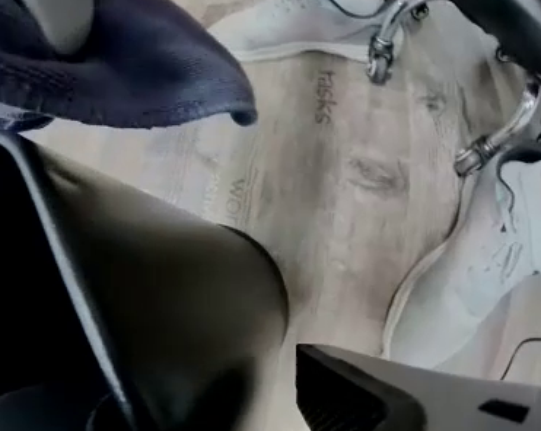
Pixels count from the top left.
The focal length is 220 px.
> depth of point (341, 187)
28 centimetres
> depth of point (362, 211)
27 centimetres
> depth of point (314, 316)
25 centimetres
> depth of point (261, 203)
28 centimetres
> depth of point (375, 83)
30 centimetres
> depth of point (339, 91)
30 centimetres
